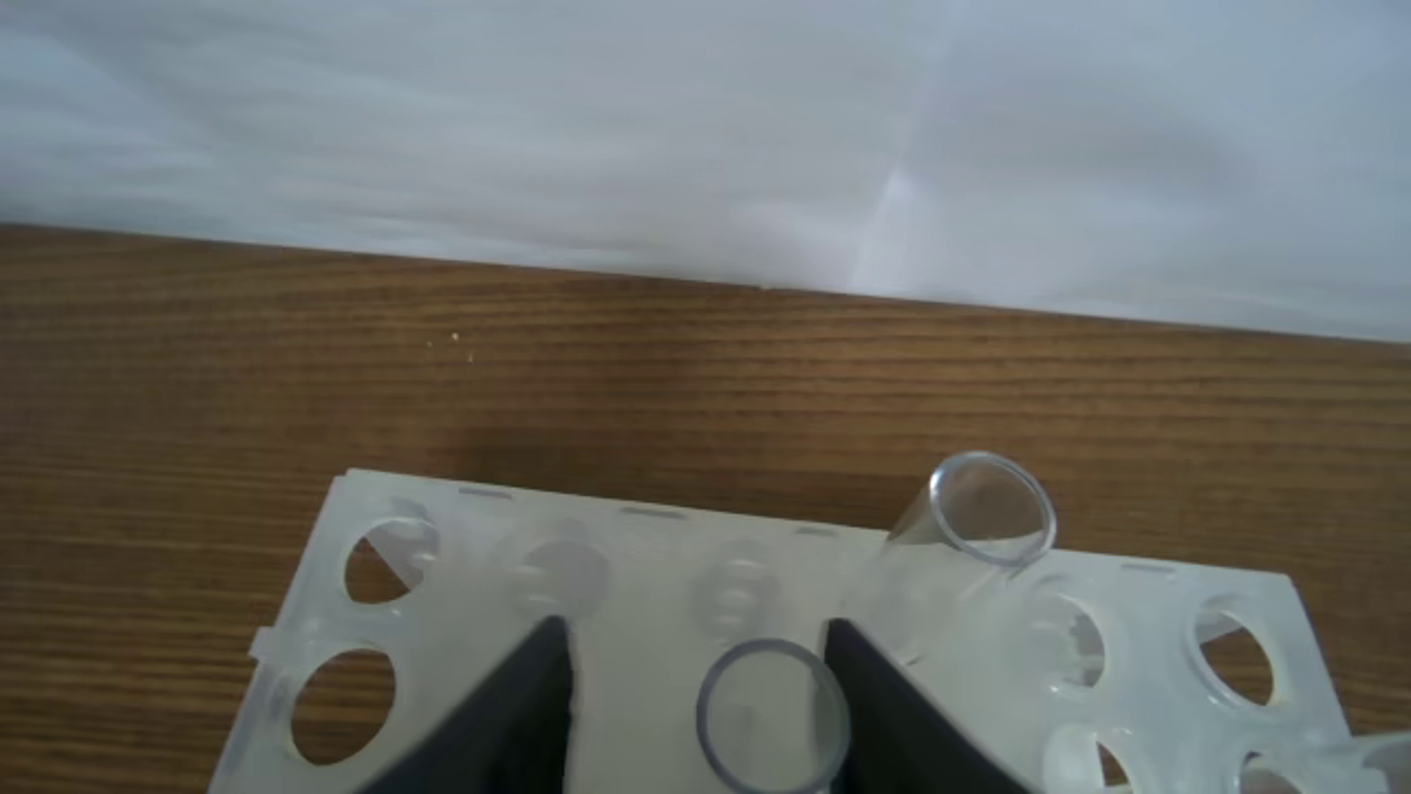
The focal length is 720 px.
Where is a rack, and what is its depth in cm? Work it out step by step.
Position in the image: (442, 585)
Edge pixels: (259, 631), (1312, 631)
Apparent size = 1312 − 259 = 1053 px
Real size ≈ 18.4 cm
Depth = focal length × real size ÷ apparent size = 720 × 18.4 ÷ 1053 = 12.6 cm
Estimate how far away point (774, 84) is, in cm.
21.7
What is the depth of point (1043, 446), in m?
0.258
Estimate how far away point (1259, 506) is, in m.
0.250
